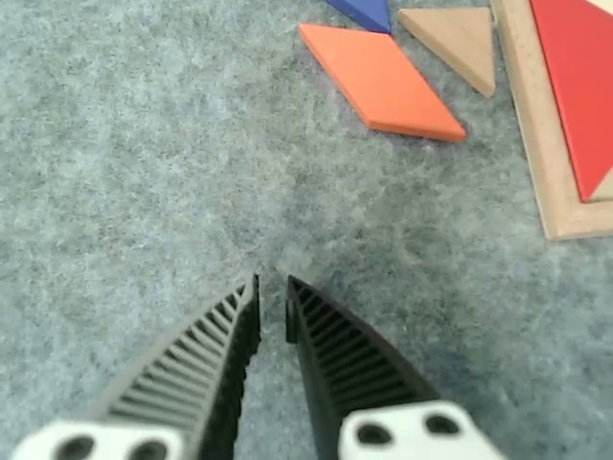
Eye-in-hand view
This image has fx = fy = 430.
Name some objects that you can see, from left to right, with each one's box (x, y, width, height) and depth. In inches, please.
- orange parallelogram block: [299, 24, 166, 118]; 6.0 in
- wooden triangle block: [397, 8, 98, 90]; 6.3 in
- wooden puzzle tray: [491, 0, 122, 240]; 5.5 in
- red triangle block: [531, 0, 82, 201]; 6.1 in

